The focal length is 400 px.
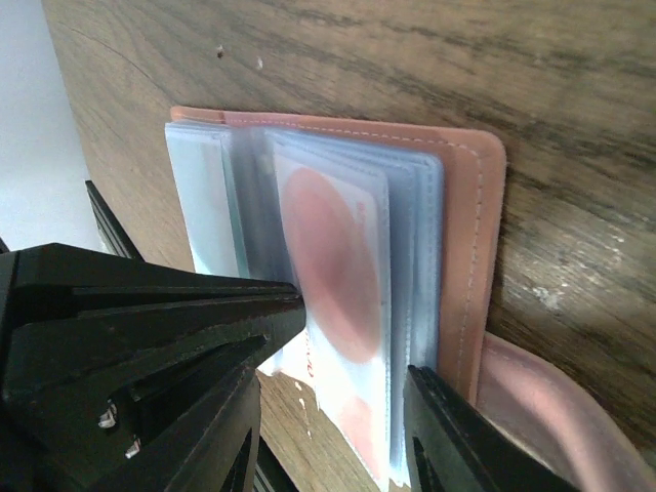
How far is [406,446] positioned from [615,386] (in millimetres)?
51

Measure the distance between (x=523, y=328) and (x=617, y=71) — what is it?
46 mm

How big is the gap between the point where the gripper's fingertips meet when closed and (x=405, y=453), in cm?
2.8

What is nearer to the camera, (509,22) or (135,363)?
(509,22)

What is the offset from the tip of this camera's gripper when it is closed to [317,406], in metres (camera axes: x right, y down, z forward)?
(-0.005, 0.032, 0.071)

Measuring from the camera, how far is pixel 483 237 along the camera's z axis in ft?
0.24

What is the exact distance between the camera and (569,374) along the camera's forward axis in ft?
0.24

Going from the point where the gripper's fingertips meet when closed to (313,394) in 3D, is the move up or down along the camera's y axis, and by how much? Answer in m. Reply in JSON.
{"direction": "down", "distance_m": 0.027}

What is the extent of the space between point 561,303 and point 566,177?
0.02m

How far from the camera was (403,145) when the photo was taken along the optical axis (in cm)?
8.2

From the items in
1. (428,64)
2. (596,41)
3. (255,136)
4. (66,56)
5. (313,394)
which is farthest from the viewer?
(66,56)

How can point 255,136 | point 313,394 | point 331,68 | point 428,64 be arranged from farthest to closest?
point 313,394, point 255,136, point 331,68, point 428,64

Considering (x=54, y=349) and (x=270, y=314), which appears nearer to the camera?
(x=54, y=349)

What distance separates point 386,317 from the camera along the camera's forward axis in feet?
0.30

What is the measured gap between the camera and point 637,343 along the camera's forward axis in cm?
6.2

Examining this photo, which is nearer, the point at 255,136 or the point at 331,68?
the point at 331,68

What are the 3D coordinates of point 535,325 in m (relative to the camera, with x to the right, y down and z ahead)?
(0.039, 0.015, 0.075)

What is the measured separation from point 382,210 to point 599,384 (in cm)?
4.9

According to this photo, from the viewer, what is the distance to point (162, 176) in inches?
9.26

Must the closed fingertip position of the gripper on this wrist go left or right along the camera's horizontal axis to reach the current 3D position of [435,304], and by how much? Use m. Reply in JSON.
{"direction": "right", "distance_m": 0.021}

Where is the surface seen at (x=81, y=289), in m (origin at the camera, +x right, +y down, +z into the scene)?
(-0.065, 0.012, 0.106)

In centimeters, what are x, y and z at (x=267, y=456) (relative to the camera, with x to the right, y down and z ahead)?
(-3.8, 13.6, 25.7)

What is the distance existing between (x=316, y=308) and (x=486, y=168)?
69mm

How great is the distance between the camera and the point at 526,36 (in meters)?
0.06

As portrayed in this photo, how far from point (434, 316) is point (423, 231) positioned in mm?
20

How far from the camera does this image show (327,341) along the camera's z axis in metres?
0.12

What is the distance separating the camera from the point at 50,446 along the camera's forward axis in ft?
0.30
